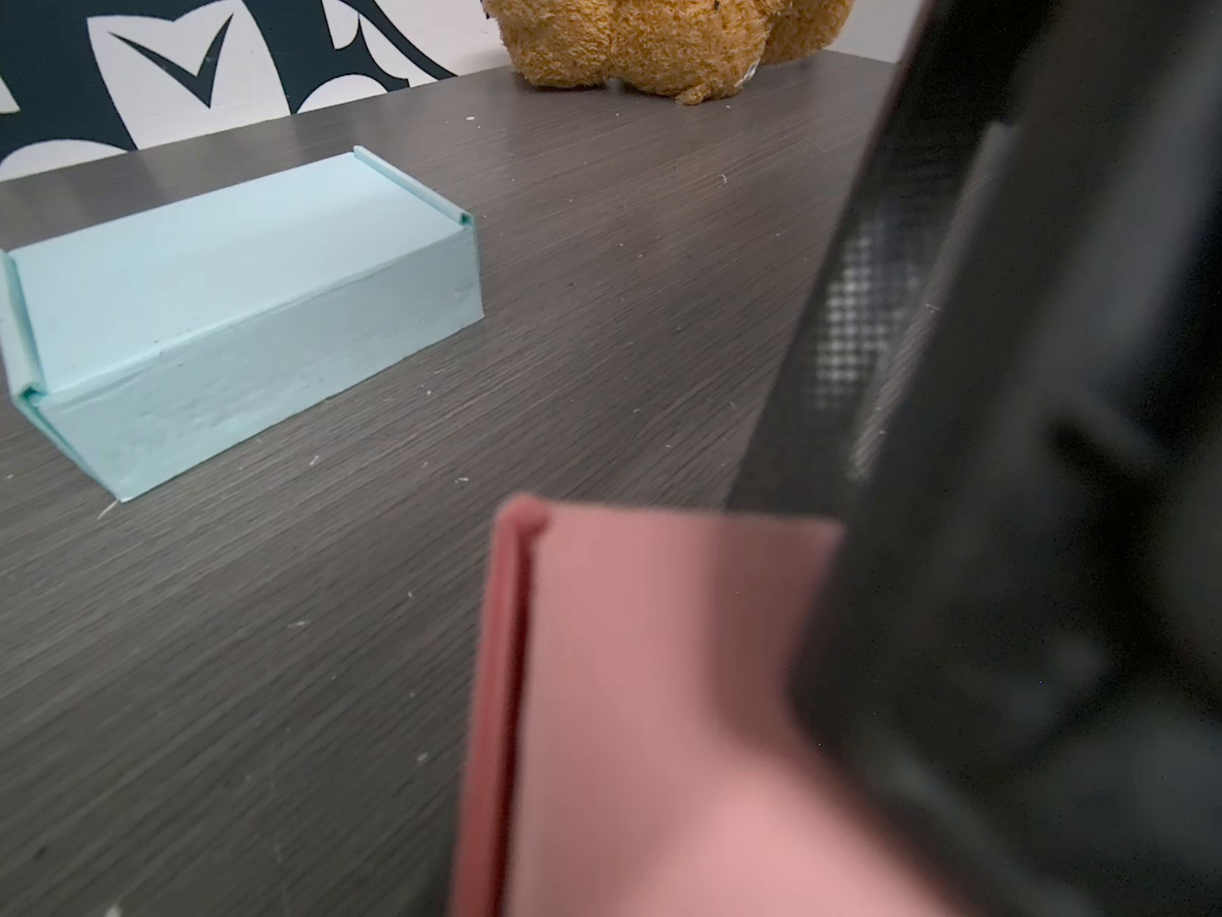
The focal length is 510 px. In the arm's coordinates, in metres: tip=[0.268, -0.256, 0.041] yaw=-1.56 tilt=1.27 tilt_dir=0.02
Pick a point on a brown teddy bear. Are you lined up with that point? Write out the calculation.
Brown teddy bear: pixel (683, 49)
Spot straight below the gripper: (539, 785)
Gap right in the picture ≈ 0.111 m
Gap up in the picture ≈ 0.433 m
Picture right, in the arm's axes = (cos(yaw), sin(yaw)) = (cos(-1.56), sin(-1.56)) = (0.011, -1.000)
Picture up, in the arm's axes = (-sin(yaw), cos(yaw)) = (1.000, 0.011)
Move = gap right × picture right + gap up × picture up = 0.111 × (0.011, -1.000) + 0.433 × (1.000, 0.011) = (0.434, -0.106) m
New position = tip + move = (0.268, -0.256) + (0.434, -0.106) = (0.702, -0.362) m
Length of the move = √(0.434² + (-0.106)²) = 0.447 m
Lined up (within 0.02 m)? 0.447 ≥ 0.02, so no
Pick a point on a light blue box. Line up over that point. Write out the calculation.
Light blue box: pixel (189, 319)
Spot straight below the gripper: (539, 785)
Gap right in the picture ≈ -0.110 m
Gap up in the picture ≈ 0.109 m
Picture right, in the arm's axes = (cos(yaw), sin(yaw)) = (cos(-1.56), sin(-1.56)) = (0.011, -1.000)
Picture up, in the arm's axes = (-sin(yaw), cos(yaw)) = (1.000, 0.011)
Move = gap right × picture right + gap up × picture up = -0.110 × (0.011, -1.000) + 0.109 × (1.000, 0.011) = (0.108, 0.111) m
New position = tip + move = (0.268, -0.256) + (0.108, 0.111) = (0.376, -0.145) m
Length of the move = √(0.108² + 0.111²) = 0.155 m
Lined up before the move (within 0.02 m)? 0.155 ≥ 0.02, so no
